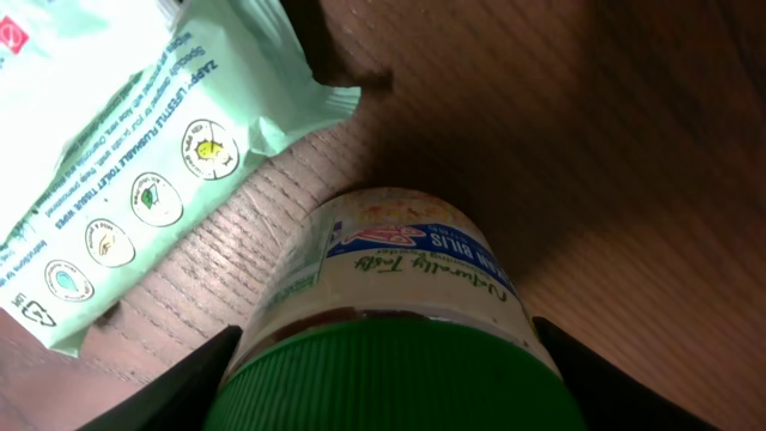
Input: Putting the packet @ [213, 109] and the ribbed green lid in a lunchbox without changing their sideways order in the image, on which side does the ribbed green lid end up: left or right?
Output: Right.
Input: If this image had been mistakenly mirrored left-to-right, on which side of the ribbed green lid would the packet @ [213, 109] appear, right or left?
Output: Right.
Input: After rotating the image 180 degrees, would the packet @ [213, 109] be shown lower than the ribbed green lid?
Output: Yes.
